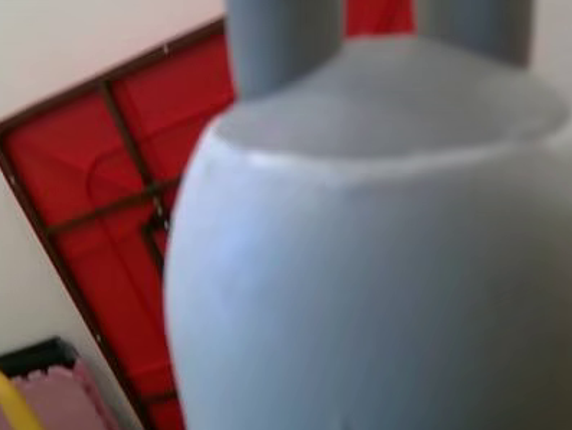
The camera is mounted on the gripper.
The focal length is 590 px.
Which is nearer to us in this shot, the surface at x=92, y=120 or the surface at x=421, y=162?
Answer:
the surface at x=421, y=162
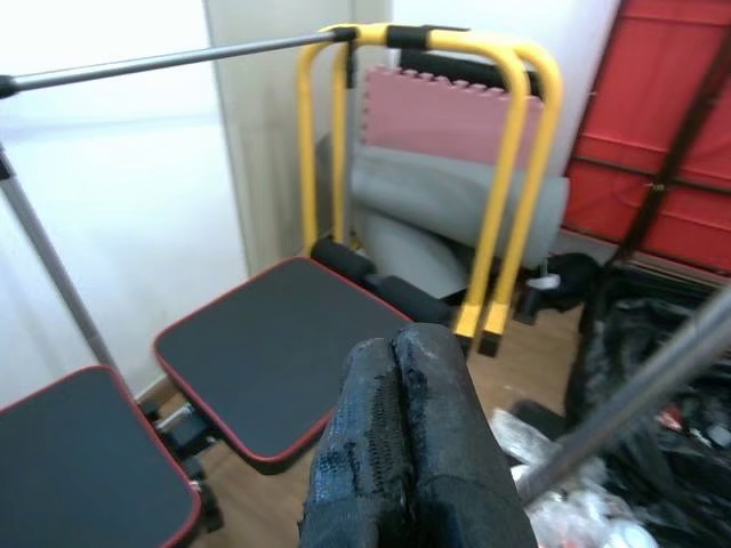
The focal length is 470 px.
Which is nearer to us in this shot, the surface at x=538, y=148 or the surface at x=398, y=301?
Answer:
the surface at x=398, y=301
